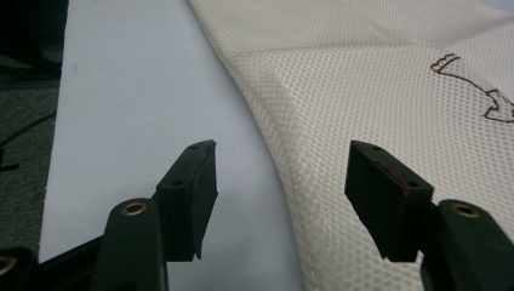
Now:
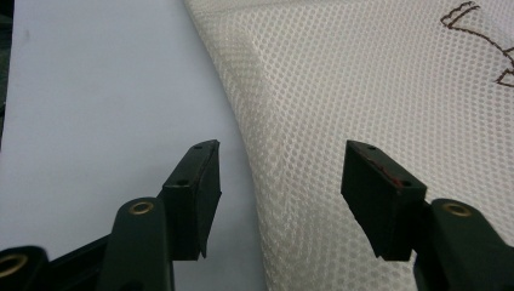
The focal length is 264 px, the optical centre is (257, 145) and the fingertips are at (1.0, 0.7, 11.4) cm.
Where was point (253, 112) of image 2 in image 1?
[285, 133]
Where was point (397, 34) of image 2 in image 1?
[396, 76]
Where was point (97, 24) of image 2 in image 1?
[138, 62]
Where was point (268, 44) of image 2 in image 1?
[291, 79]
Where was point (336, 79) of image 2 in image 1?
[349, 110]
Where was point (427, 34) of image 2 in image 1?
[421, 77]
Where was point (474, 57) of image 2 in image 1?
[462, 96]
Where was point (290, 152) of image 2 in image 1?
[316, 170]
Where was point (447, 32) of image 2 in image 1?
[437, 76]
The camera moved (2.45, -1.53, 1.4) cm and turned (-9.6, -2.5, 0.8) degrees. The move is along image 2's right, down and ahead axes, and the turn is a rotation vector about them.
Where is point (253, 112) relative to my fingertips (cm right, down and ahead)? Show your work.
Match in image 1: (285, 133)
Lens distortion: small
Without the rotation = (285, 133) rotated by (9.6, 2.5, -0.8) degrees = (297, 87)
Parallax in x = 297 - 253 = 44 px
Pixels from centre = 297 - 257 = 40 px
Depth = (focal length * move right - pixels from centre * move ahead) / parallax = (264 * 2.45 - 40 * 1.4) / 44 = (646.8 - 56) / 44 = 590.8 / 44 = 13.4 cm
Right of the camera = (x - centre x) * depth / focal length = (253 - 257) * 13.4 / 264 = -0.2 cm
Down from the camera = (y - centre y) * depth / focal length = (112 - 145) * 13.4 / 264 = -1.7 cm
From the fingertips = (right, down, depth) - fingertips = (-0.2, -1.7, 13.4) - (1.0, 0.7, 11.4) = (-1.2, -2.4, 2.0) cm
If I closed now, would that point be between the fingertips? no
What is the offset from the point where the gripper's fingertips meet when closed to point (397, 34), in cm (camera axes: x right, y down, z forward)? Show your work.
Match in image 1: (396, 76)
Lens distortion: small
Without the rotation = (396, 76) rotated by (9.6, 2.5, -0.8) degrees = (419, 21)
Parallax in x = 419 - 397 = 22 px
Pixels from centre = 419 - 257 = 162 px
Depth = (focal length * move right - pixels from centre * move ahead) / parallax = (264 * 2.45 - 162 * 1.4) / 22 = (646.8 - 226.8) / 22 = 420 / 22 = 19.1 cm
Right of the camera = (x - centre x) * depth / focal length = (397 - 257) * 19.1 / 264 = 10.1 cm
Down from the camera = (y - centre y) * depth / focal length = (34 - 145) * 19.1 / 264 = -8.0 cm
From the fingertips = (right, down, depth) - fingertips = (10.1, -8.0, 19.1) - (1.0, 0.7, 11.4) = (9.1, -8.7, 7.7) cm
If I closed now, would that point be between the fingertips? no
